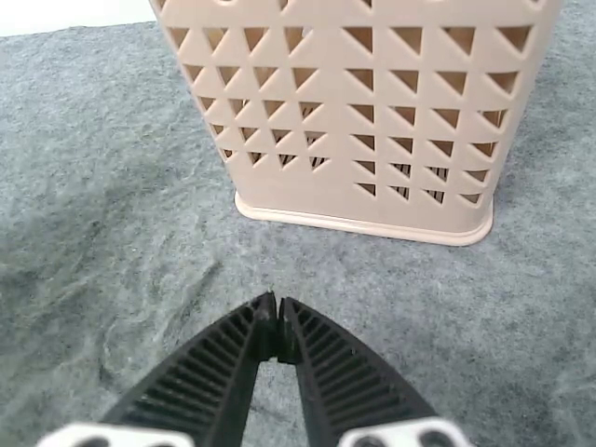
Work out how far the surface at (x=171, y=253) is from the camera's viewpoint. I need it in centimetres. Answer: 22.9 cm
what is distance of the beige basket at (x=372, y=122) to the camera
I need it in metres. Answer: 0.165 m
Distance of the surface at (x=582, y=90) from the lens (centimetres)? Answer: 26.2 cm
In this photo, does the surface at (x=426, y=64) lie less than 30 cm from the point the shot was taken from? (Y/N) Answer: Y
